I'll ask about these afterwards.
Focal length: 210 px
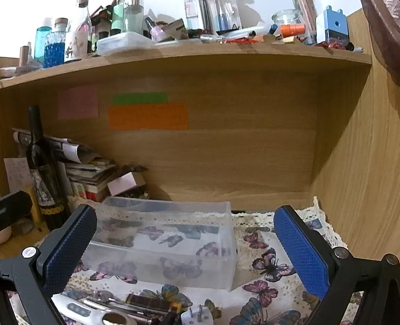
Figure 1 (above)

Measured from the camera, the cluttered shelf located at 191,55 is 24.4cm away.
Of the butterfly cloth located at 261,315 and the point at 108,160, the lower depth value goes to the butterfly cloth located at 261,315.
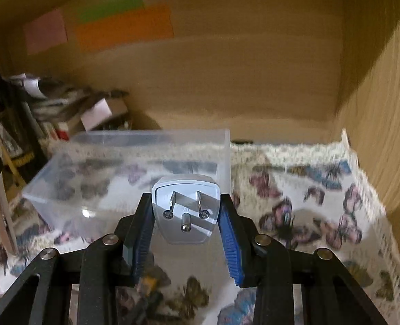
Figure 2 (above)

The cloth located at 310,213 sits 25.3cm from the camera.
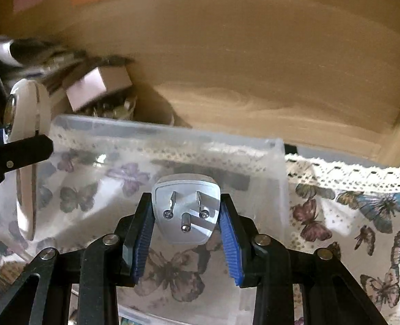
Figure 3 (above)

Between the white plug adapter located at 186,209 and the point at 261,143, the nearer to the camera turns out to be the white plug adapter located at 186,209.
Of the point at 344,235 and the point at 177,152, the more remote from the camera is the point at 177,152.
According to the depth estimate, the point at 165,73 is 28.3cm from the camera.
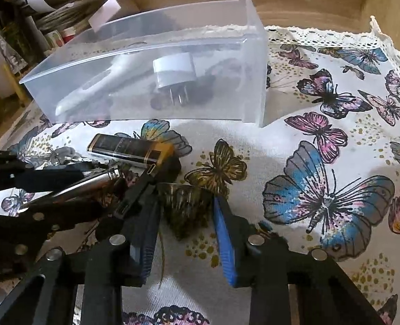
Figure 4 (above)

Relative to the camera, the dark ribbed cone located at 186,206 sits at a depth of 11.4cm.
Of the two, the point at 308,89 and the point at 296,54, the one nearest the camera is the point at 308,89.
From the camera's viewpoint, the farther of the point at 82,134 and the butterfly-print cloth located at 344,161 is the point at 82,134.
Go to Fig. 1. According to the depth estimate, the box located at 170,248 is 38.2cm from the camera.
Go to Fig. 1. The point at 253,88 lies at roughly 45.0cm from the camera.
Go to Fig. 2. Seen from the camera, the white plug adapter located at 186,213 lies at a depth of 10.9cm.
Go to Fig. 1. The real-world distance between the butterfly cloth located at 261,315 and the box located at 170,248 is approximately 21.6cm.
